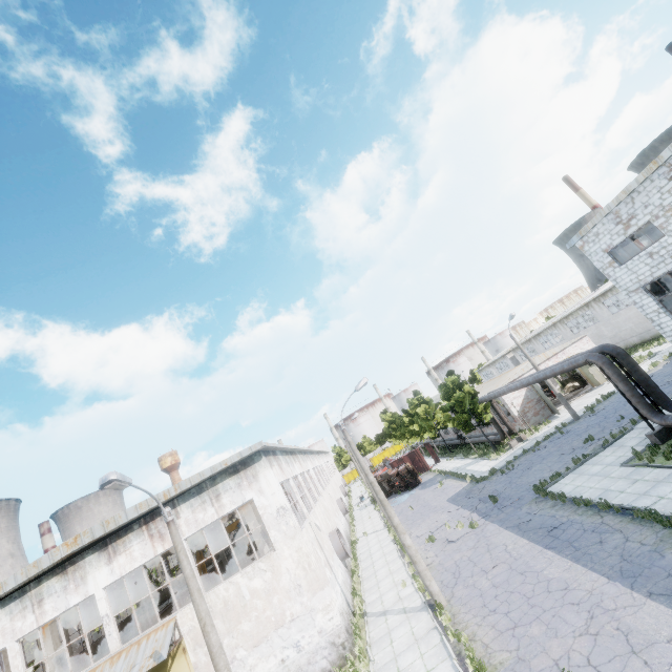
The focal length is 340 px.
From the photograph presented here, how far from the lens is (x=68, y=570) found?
16.0 meters

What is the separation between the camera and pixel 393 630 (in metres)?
15.0

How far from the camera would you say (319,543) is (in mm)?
19641

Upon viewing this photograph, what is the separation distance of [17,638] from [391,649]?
55.1 ft

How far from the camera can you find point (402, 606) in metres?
16.5

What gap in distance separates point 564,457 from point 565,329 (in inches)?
1519

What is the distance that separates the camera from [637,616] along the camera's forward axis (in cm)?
908

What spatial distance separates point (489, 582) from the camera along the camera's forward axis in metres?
14.3

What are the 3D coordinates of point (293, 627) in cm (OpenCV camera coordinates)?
(-191, 1306, 1506)

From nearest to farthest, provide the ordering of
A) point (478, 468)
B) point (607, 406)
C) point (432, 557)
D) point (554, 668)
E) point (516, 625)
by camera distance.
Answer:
1. point (554, 668)
2. point (516, 625)
3. point (432, 557)
4. point (607, 406)
5. point (478, 468)

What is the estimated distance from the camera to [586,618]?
9.92 metres

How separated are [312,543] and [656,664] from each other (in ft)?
45.3

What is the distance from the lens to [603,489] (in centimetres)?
1603

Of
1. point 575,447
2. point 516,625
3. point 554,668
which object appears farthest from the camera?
point 575,447

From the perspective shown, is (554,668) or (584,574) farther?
(584,574)

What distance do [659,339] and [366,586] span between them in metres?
41.5

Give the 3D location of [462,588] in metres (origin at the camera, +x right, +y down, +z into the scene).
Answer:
(5.66, 11.29, 15.02)

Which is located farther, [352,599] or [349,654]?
[352,599]

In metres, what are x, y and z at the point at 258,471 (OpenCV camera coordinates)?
(-3.96, 6.97, 17.23)

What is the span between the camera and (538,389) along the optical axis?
34688mm

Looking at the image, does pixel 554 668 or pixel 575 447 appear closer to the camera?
pixel 554 668

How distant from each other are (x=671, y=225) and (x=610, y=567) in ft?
50.2

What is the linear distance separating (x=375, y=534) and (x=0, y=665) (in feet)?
83.8
